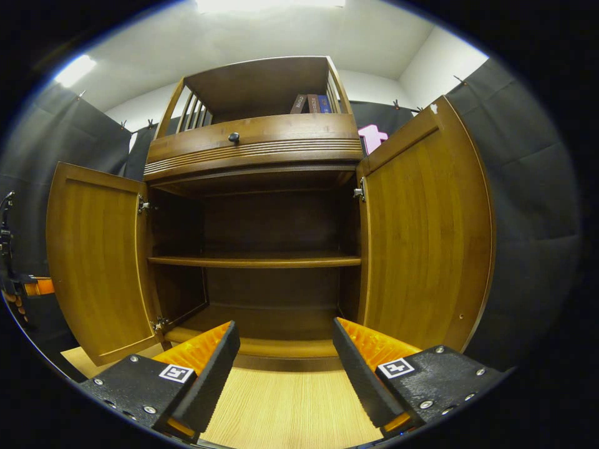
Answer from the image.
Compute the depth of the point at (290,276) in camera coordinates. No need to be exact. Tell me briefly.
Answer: Around 783 mm.
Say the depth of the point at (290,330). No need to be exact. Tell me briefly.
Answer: 569 mm, roughly.
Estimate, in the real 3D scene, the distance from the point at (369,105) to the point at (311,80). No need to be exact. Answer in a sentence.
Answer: It comes to 631 mm.
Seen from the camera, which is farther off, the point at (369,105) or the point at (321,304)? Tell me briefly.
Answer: Looks like the point at (369,105).
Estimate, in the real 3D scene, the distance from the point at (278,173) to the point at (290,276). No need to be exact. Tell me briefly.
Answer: 512 mm
